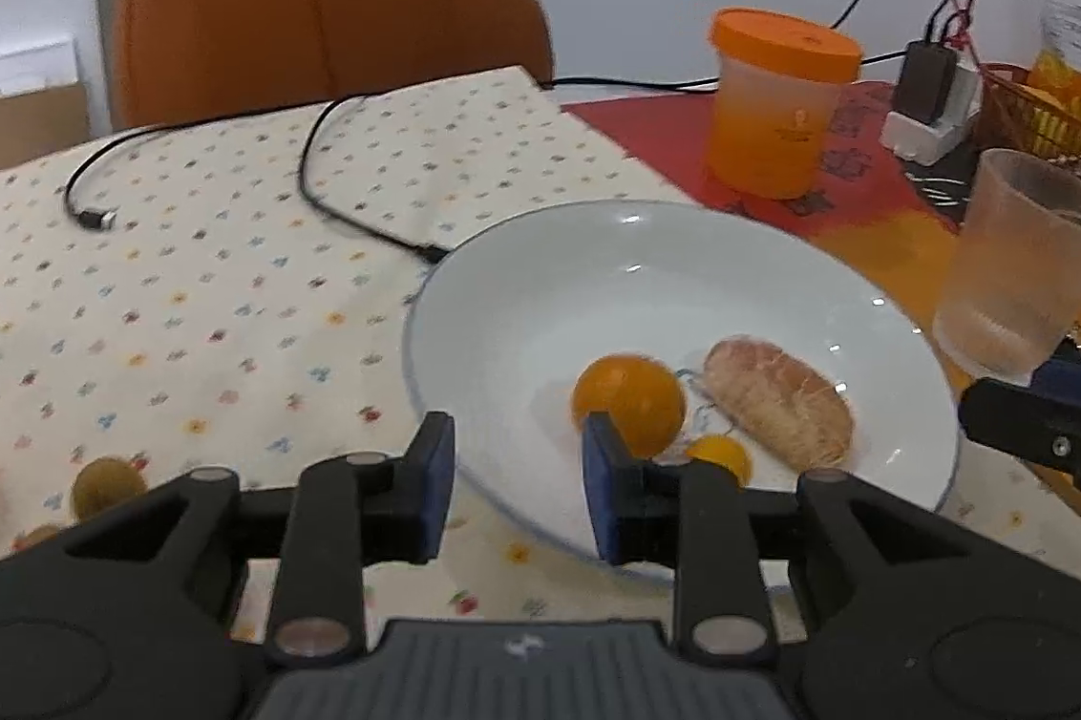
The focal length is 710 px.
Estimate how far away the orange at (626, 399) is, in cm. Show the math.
Physical size ≈ 3.7 cm
Endpoints: (580, 377), (681, 426)
Size in the image = √((681 − 580)² + (426 − 377)²) = 112 px
Depth = focal length × physical size / size in the image = 710 × 3.7 / 112 = 23.5 cm
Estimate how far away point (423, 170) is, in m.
0.416
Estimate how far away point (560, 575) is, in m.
0.206
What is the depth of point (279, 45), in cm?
59.9
